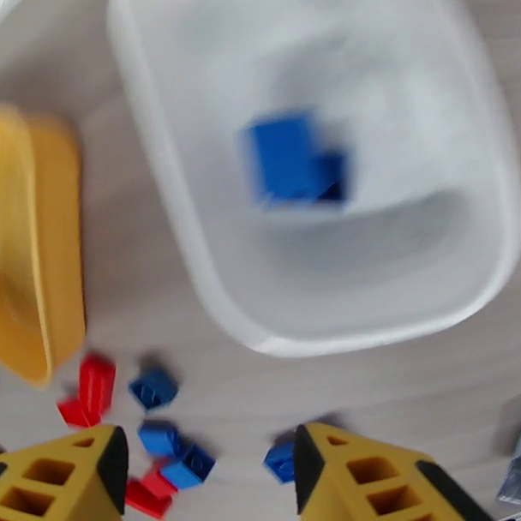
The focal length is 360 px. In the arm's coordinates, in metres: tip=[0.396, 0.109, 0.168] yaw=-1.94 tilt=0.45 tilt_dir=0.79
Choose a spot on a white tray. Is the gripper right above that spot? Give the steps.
White tray: pixel (356, 344)
Going straight down, the gripper lands at: (316, 277)
Gap right in the picture ≈ 0.030 m
Gap up in the picture ≈ -0.009 m
Picture right, in the arm's axes = (cos(yaw), sin(yaw)) = (cos(-1.94), sin(-1.94)) = (-0.361, -0.933)
Picture up, in the arm's axes = (-sin(yaw), cos(yaw)) = (0.933, -0.361)
Move = gap right × picture right + gap up × picture up = 0.030 × (-0.361, -0.933) + (-0.009) × (0.933, -0.361) = (-0.019, -0.025) m
Goal = tip + move = (0.396, 0.109) + (-0.019, -0.025) = (0.377, 0.084) m
Distance to move = √((-0.019)² + (-0.025)²) = 0.031 m
Lined up (within 0.02 m)? 0.031 ≥ 0.02, so no
